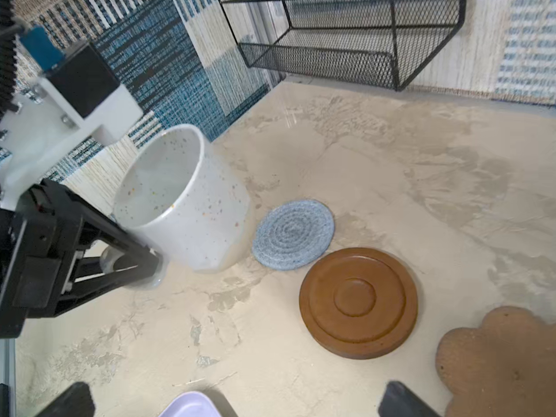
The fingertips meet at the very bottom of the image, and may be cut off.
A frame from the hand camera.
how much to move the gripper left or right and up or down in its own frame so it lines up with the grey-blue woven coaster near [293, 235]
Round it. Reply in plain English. Go 8 centimetres right and 9 centimetres down.
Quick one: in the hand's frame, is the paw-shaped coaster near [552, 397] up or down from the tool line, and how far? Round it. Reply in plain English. The gripper should go 10 centimetres down.
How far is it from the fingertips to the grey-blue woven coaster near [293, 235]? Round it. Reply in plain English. roughly 30 centimetres
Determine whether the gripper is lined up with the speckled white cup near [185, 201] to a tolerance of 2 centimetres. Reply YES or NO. NO
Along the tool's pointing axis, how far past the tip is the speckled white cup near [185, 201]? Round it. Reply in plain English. Roughly 12 centimetres ahead of the tips.
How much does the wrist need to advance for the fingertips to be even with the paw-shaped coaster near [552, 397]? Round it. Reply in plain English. 7 centimetres in the pointing direction.
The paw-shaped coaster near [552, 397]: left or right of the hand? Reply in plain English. Easy: right.
